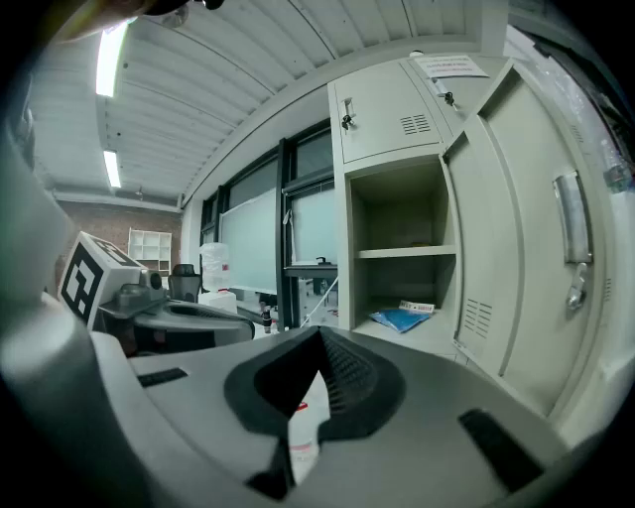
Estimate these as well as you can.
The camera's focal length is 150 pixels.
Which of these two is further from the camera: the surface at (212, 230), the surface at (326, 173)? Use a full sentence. Of the surface at (212, 230) and the surface at (326, 173), the more remote from the camera is the surface at (212, 230).
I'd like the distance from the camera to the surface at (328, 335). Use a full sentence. The estimated depth of the surface at (328, 335) from the camera is 0.10m.
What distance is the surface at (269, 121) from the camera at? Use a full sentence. The surface at (269, 121) sits 1.31m from the camera.
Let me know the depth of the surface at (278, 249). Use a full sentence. From the lens, the surface at (278, 249) is about 1.45m away.
